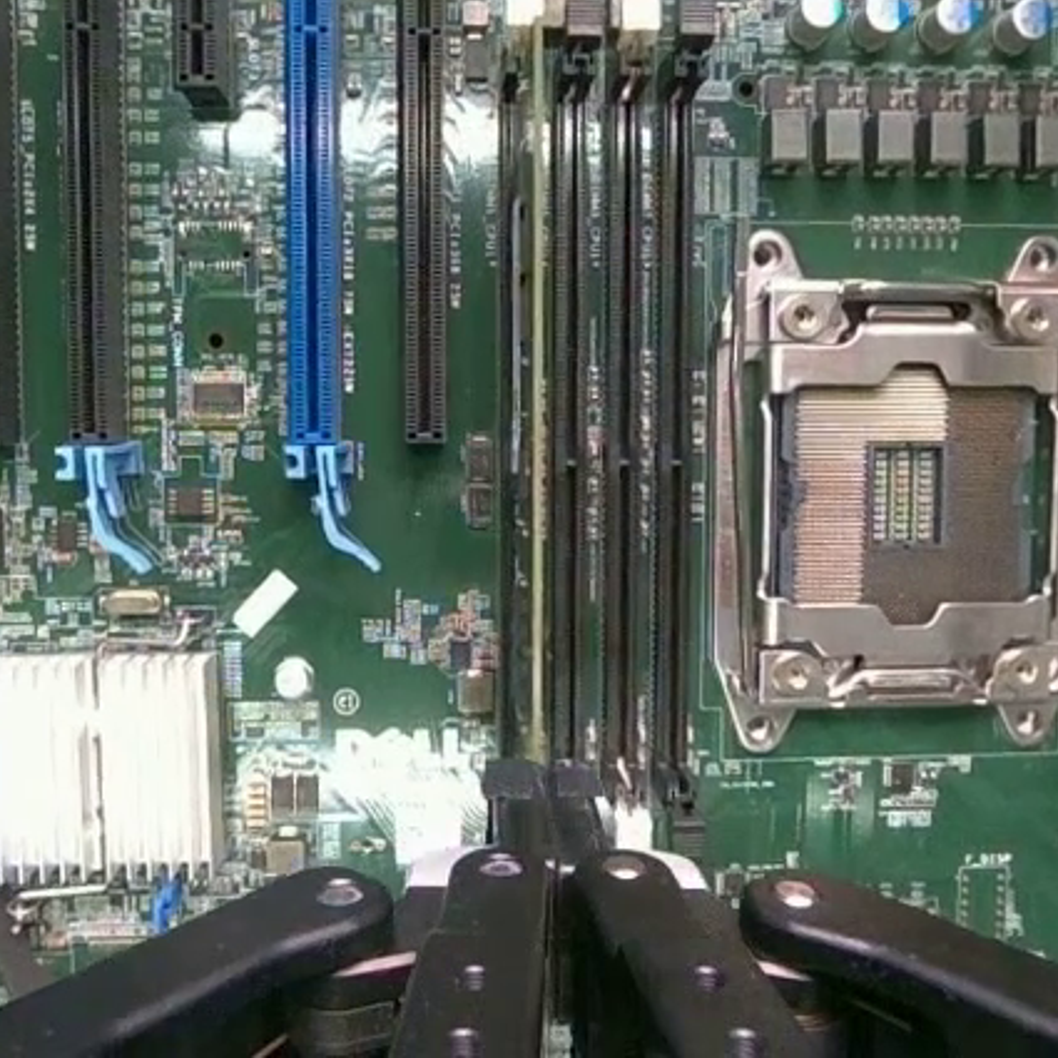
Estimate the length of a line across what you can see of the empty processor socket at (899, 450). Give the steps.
True span: about 8.2 cm
Edges: (898, 288), (901, 704)
Span in pixels = sqrt((901 - 898)^2 + (704 - 288)^2) = 416 px
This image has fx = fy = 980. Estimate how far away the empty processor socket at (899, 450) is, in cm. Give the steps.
Depth = focal length * true span / span in pixels = 980 * 8.2 / 416 = 19.3 cm
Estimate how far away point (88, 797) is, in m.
0.18
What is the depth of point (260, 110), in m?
0.19
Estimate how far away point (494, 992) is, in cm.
8.3
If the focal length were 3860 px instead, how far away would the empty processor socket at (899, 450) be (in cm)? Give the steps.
Depth = focal length * true span / span in pixels = 3860 * 8.2 / 416 = 76.1 cm
